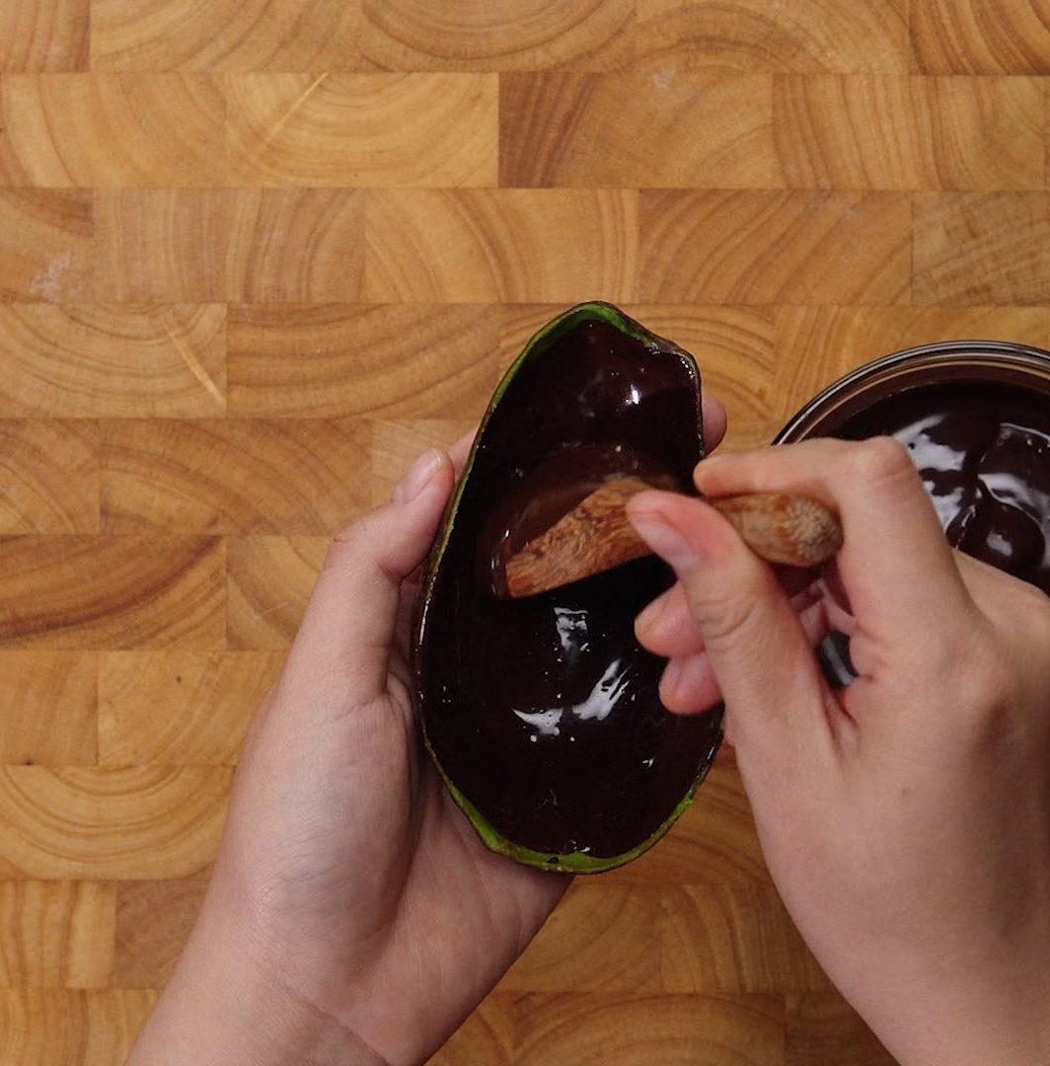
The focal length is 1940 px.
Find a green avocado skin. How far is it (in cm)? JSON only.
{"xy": [427, 600], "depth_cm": 43.2}
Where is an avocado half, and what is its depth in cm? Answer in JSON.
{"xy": [566, 648], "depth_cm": 45.9}
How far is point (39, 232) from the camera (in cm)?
51.4
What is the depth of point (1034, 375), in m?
0.461
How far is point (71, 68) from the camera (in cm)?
51.2
